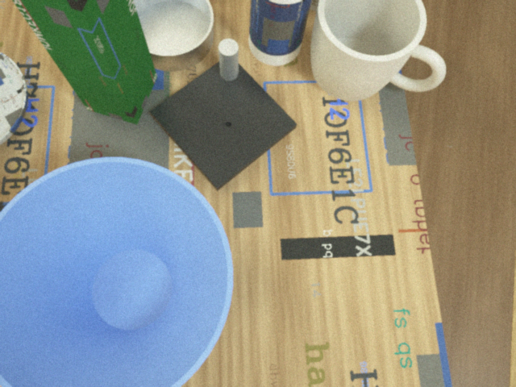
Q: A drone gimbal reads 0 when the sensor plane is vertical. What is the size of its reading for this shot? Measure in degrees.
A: 73
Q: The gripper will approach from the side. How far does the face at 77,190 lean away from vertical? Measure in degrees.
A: 29
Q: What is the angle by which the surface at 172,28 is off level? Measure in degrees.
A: 0
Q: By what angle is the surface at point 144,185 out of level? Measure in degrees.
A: 61
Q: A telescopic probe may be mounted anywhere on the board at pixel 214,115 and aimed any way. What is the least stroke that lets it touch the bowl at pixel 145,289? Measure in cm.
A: 5.7
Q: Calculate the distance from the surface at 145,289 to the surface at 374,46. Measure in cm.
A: 29.5
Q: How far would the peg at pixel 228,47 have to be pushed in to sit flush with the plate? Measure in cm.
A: 3.8
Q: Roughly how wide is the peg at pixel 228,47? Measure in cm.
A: 1.6
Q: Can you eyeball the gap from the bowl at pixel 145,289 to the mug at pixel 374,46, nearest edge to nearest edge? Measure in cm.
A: 15.1
